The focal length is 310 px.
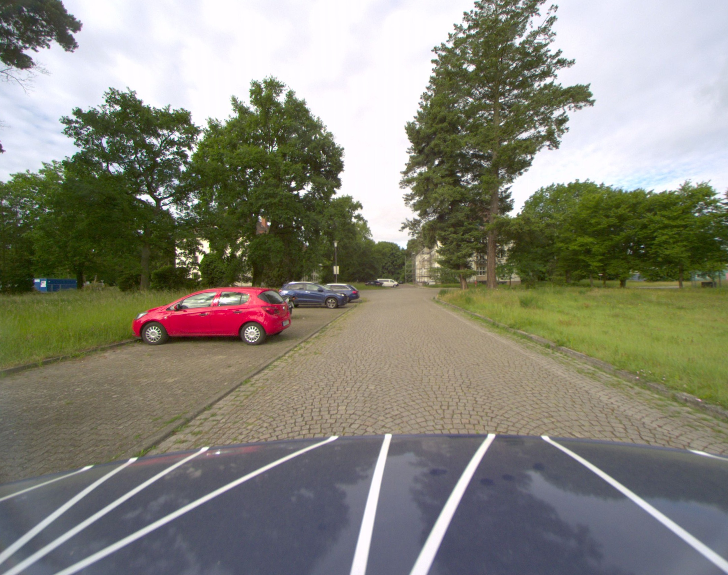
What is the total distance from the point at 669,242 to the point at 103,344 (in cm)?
3852

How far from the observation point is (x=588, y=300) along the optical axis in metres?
17.2

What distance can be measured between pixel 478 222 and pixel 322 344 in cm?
2479

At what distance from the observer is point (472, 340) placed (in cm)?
817

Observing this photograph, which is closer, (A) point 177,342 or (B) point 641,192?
(A) point 177,342

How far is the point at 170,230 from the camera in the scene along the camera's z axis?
27593 millimetres

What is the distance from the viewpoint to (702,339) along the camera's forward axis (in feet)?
23.2

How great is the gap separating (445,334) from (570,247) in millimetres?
32101

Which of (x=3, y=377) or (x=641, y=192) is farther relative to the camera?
(x=641, y=192)

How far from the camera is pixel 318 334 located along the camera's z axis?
10.2 meters

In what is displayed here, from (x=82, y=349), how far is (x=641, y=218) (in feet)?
139

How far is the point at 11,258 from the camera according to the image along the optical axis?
37655 mm

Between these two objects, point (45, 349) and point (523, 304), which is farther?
point (523, 304)

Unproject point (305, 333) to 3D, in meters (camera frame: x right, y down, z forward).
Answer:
(-1.91, 1.54, 10.49)

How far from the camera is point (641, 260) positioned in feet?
110

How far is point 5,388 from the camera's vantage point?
18.9 ft

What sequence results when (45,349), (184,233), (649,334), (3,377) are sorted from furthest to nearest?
(184,233) → (649,334) → (45,349) → (3,377)

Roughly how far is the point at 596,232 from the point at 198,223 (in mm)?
43352

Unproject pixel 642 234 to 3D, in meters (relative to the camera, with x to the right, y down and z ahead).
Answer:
(26.75, -5.11, 26.98)

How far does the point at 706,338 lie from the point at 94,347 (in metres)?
15.2

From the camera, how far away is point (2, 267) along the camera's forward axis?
37419mm

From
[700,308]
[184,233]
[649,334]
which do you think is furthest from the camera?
[184,233]

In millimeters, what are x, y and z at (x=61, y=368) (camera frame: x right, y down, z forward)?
(-6082, 1639, 6764)
